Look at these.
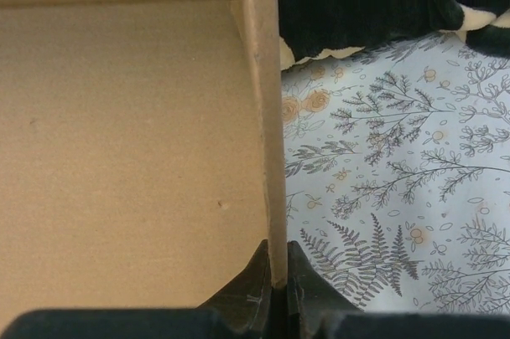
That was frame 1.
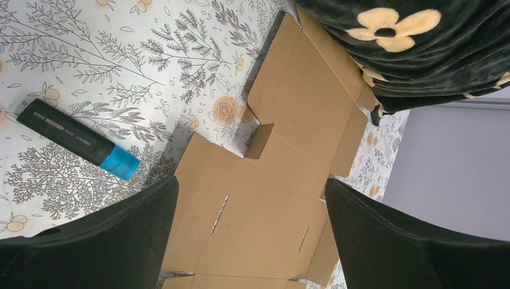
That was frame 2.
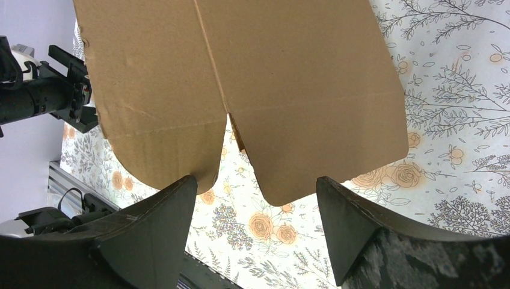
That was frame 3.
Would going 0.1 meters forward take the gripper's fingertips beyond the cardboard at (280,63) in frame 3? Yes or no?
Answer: yes
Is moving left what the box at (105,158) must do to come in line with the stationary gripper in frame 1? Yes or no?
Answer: no
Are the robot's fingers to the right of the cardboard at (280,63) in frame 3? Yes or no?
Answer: no
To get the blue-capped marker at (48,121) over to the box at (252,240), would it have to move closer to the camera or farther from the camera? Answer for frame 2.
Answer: farther
